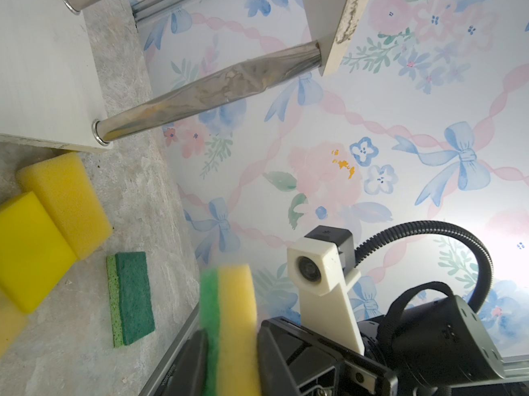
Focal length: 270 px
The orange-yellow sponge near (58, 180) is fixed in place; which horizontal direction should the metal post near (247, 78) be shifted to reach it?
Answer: Left.
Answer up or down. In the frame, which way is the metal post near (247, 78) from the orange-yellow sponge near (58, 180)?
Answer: Up.
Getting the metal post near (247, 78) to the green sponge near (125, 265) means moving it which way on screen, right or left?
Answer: Left.
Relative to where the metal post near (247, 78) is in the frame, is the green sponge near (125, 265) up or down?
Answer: Down.
